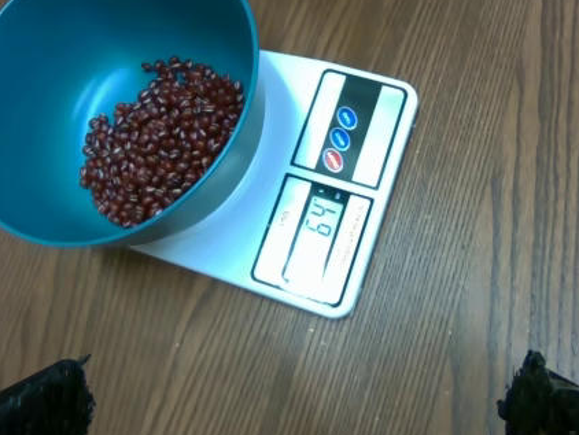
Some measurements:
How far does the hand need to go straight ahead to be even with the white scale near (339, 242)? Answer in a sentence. The approach-axis offset between the TCP and the white scale near (339, 242) is 16.0 cm.
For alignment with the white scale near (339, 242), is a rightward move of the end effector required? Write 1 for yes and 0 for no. 1
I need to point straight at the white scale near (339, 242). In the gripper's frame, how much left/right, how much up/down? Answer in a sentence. The alignment correction needed for the white scale near (339, 242) in the gripper frame is 1.9 cm right and 5.0 cm down.
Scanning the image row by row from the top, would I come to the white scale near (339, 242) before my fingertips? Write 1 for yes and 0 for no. 1.
